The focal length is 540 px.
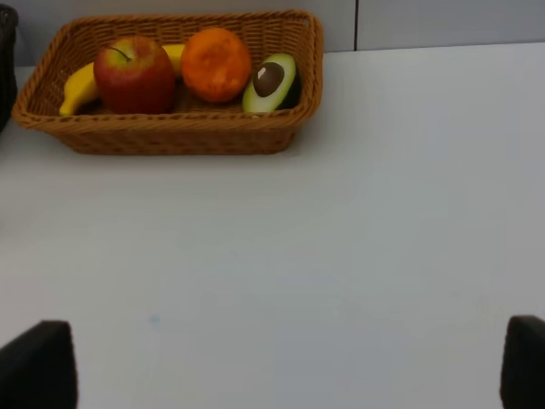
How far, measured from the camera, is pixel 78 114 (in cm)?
58.5

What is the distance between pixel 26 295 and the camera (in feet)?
1.50

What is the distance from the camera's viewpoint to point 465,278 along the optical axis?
43.5 cm

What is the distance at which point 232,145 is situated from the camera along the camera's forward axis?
53.3cm

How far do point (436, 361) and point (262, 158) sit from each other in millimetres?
257

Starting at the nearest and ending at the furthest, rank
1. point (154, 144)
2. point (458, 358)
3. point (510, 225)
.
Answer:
point (458, 358) → point (510, 225) → point (154, 144)

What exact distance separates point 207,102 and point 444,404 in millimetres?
377

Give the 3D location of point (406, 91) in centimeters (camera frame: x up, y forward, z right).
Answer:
(12.4, 60.2, 14.8)

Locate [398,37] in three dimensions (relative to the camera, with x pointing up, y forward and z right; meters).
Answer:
(0.196, 0.645, 0.148)

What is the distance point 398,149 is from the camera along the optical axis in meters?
0.54

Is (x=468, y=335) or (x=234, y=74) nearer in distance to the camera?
(x=468, y=335)

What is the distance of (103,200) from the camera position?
52.5cm

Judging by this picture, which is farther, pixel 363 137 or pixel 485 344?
pixel 363 137

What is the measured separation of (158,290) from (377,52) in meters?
0.39

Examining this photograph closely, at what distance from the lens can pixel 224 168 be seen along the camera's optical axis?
0.54 meters

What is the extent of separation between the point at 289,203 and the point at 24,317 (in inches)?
9.52

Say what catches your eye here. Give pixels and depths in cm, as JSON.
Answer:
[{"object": "banana", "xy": [77, 87], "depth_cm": 55.9}, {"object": "tan basket", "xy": [166, 136], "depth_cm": 51.9}]

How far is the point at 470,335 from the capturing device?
402 millimetres
